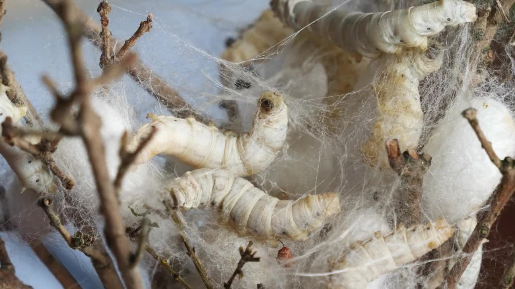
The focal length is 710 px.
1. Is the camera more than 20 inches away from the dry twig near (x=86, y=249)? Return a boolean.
False
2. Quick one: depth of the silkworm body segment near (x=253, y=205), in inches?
9.5 inches
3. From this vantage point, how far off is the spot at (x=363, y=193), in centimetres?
25.5 centimetres
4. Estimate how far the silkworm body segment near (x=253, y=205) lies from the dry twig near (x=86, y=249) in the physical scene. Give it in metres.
0.057 metres
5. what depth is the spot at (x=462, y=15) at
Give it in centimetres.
24.8 centimetres
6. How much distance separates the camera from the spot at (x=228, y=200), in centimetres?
24.2 centimetres
